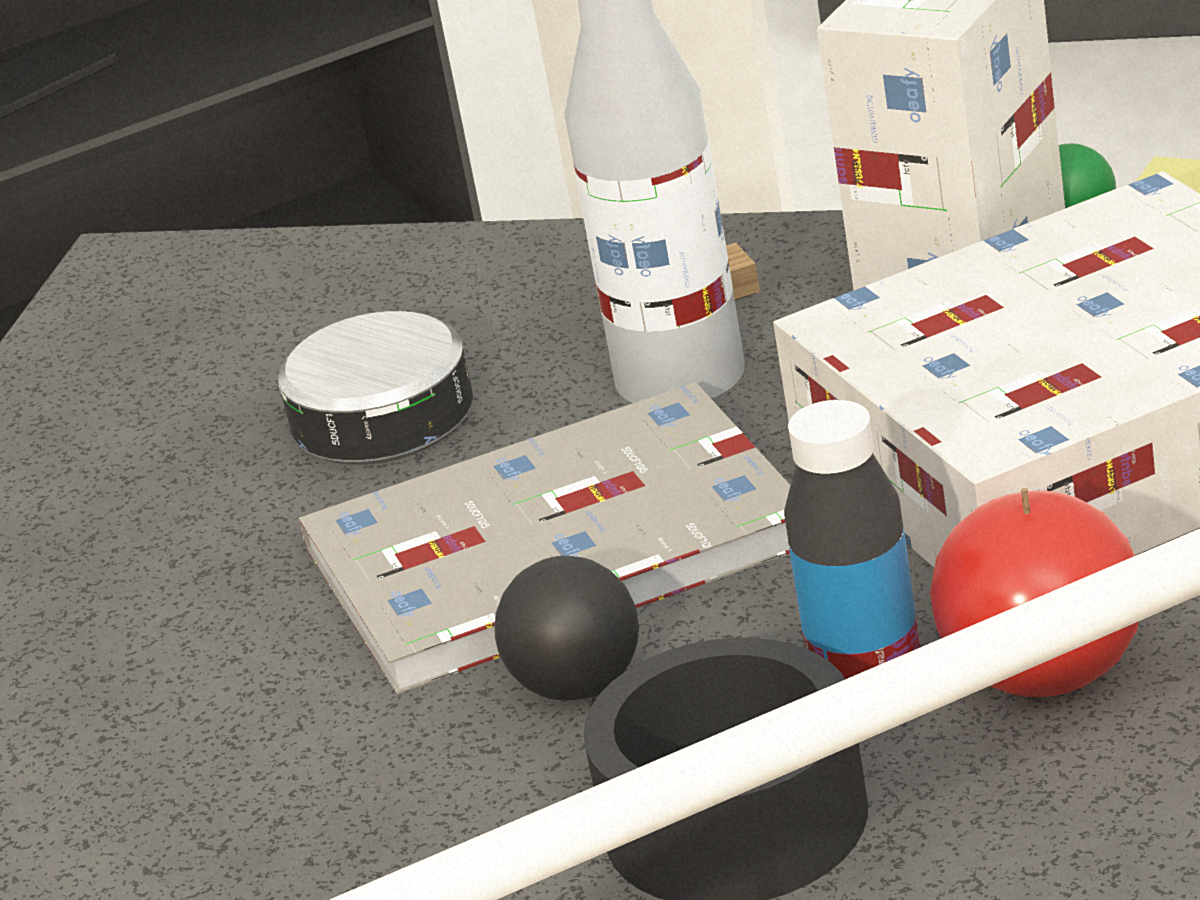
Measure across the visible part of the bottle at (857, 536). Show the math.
Actual size ≈ 4.3 cm
Endpoints: (789, 547), (903, 530)
Size in the image = √((903 - 789)² + (547 - 530)²) = 115 px
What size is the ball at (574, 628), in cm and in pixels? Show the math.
Actual size ≈ 5.6 cm
Endpoints: (494, 628), (638, 628)
Size in the image = 638 - 494 = 144 px
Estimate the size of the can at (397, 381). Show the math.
Actual size ≈ 8.4 cm
Endpoints: (285, 410), (466, 365)
Size in the image = √((466 - 285)² + (410 - 365)²) = 187 px
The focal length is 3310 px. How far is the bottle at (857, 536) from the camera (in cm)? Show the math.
Distance from the camera = focal length · actual size / size in the image = 3310 · 4.3 / 115 = 123.8 cm
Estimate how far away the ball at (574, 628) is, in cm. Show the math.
Distance from the camera = focal length · actual size / size in the image = 3310 · 5.6 / 144 = 128.7 cm
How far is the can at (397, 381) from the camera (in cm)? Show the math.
Distance from the camera = focal length · actual size / size in the image = 3310 · 8.4 / 187 = 148.7 cm
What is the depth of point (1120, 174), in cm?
298.6
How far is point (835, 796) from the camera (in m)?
1.180
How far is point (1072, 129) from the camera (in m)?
3.077
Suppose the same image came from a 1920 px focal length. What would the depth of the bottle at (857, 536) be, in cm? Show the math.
Distance from the camera = focal length · actual size / size in the image = 1920 · 4.3 / 115 = 71.8 cm
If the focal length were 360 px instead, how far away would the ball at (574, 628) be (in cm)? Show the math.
Distance from the camera = focal length · actual size / size in the image = 360 · 5.6 / 144 = 14.0 cm
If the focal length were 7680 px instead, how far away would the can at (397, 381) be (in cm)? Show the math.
Distance from the camera = focal length · actual size / size in the image = 7680 · 8.4 / 187 = 345.0 cm
